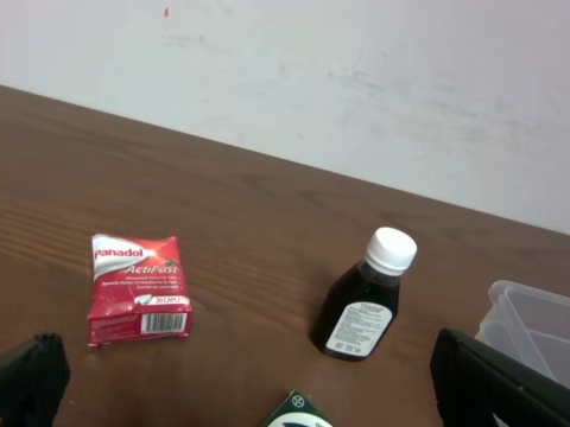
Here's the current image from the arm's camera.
If you were aiming the camera, would you swing it left or right to put the red box @ [140, 308] dead centre?
(A) right
(B) left
B
If someone accidentally deleted half the image and the white cap @ [392, 248] vanished, which half went, left or right?
(A) left
(B) right
B
Going by the picture, should the white cap @ [392, 248] be shifted left or right to make it more off-centre?
(A) left
(B) right
B
At the same range, which of the red box @ [140, 308] or the white cap @ [392, 248] would return more points to a depth camera?
(A) the red box
(B) the white cap
A
